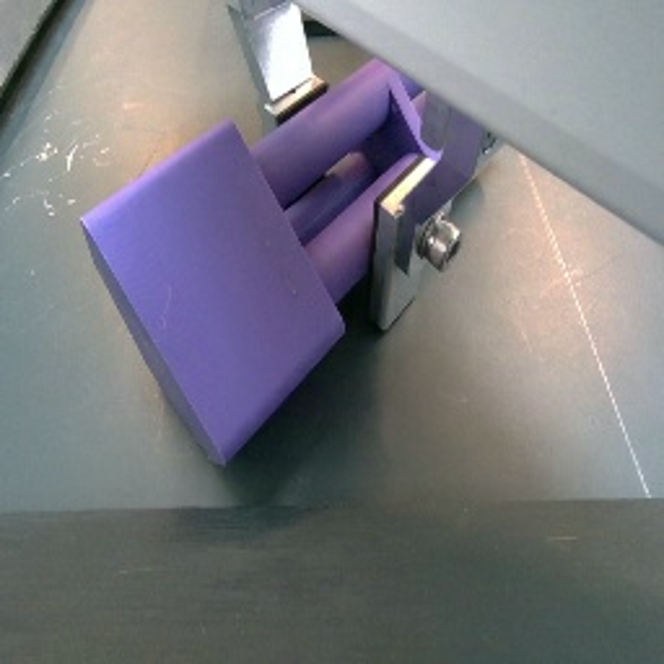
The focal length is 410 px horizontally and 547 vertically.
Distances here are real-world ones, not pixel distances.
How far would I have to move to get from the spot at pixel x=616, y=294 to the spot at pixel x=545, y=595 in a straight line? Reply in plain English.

4.1 inches or so.

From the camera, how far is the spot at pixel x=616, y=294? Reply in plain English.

That's 5.6 inches.

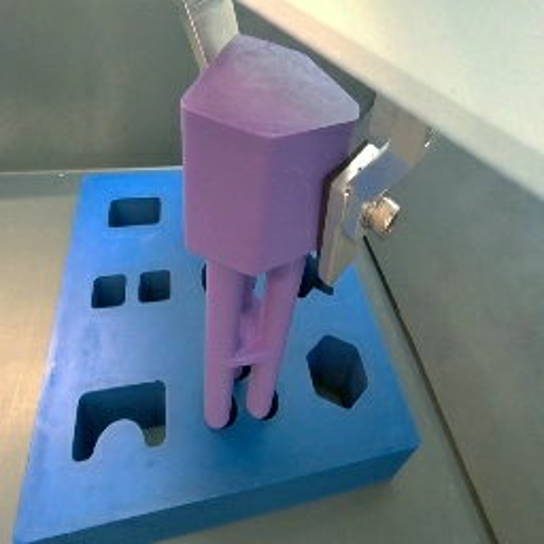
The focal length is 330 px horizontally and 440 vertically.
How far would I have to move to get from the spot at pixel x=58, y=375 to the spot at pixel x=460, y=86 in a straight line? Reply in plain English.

9.1 inches or so.

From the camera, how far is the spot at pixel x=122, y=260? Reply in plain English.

That's 10.2 inches.

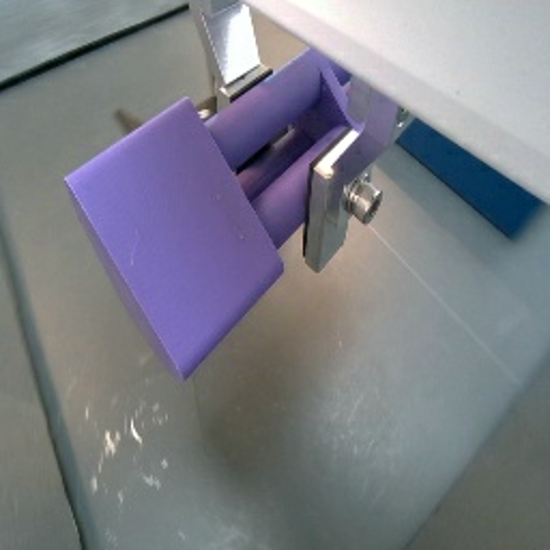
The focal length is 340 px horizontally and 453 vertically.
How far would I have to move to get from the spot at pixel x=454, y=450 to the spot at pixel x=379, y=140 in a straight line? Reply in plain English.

6.2 inches or so.

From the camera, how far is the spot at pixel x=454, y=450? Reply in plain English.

That's 7.8 inches.

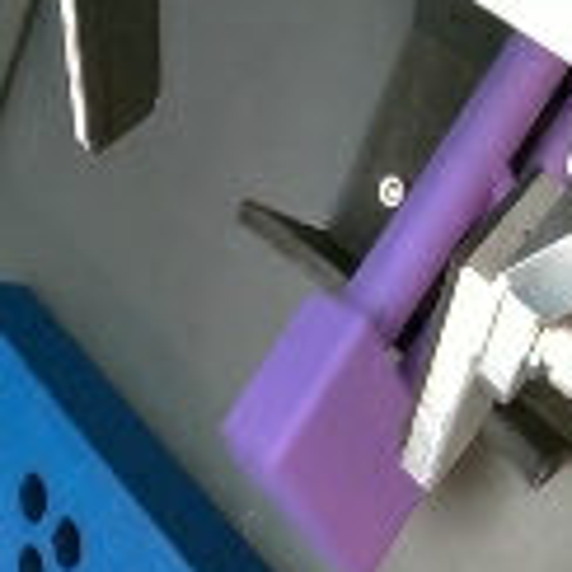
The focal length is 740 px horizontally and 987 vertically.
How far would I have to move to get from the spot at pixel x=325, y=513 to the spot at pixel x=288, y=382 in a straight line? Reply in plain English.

1.2 inches or so.

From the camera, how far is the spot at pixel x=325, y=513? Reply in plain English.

That's 8.0 inches.

